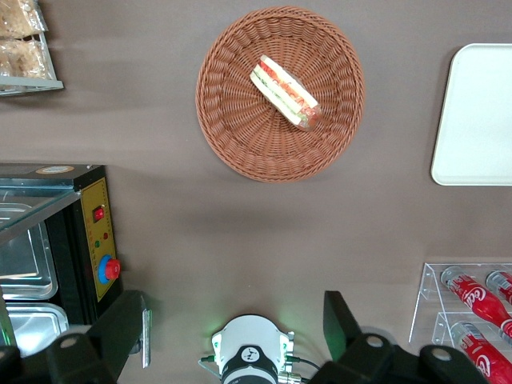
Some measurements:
- What's the left-right separation from the fingertips to the sandwich located at 286,91?
A) right by 5.8 centimetres
B) left by 5.8 centimetres
- A)
- How far ahead of the fingertips, along the approach axis, is the sandwich located at 286,91?
A) 16.5 centimetres
B) 7.5 centimetres
C) 3.5 centimetres
D) 35.9 centimetres
- D)
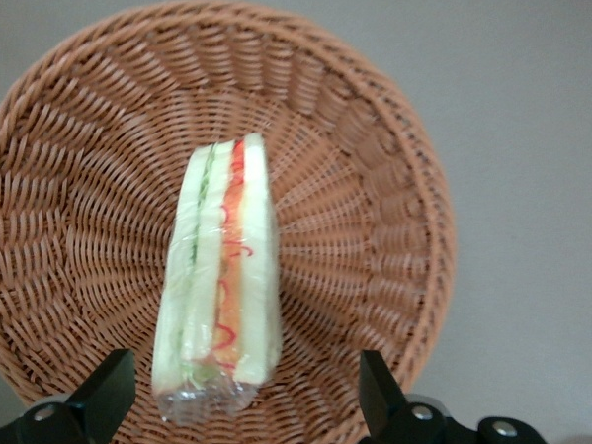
- What's the left-right separation from the fingertips to the basket located at 375,217?
A) left by 7.8 centimetres
B) right by 7.8 centimetres
- B)
- How far ahead of the fingertips, along the approach axis, is the basket located at 375,217?
A) 10.5 centimetres
B) 7.1 centimetres
- A)
